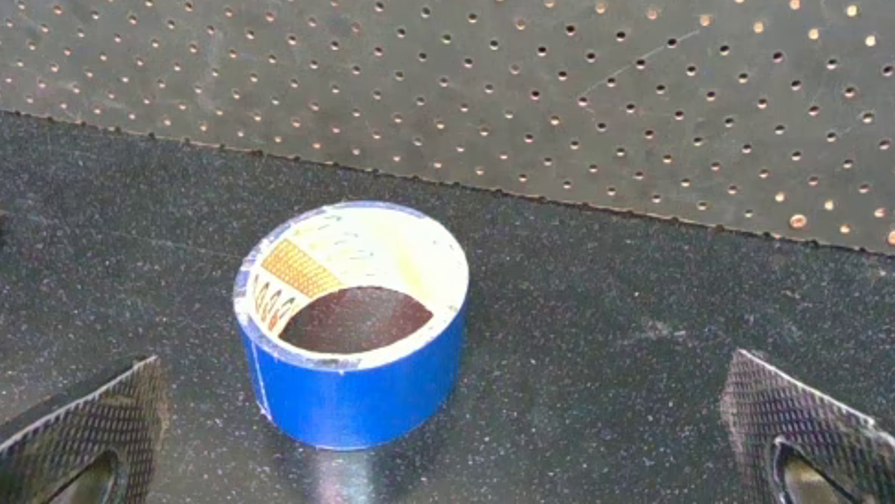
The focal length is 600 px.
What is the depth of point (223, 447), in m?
0.224
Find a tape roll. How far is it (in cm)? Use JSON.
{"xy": [346, 400], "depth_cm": 20.8}
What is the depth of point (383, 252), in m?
0.276
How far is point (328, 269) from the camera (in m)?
0.275
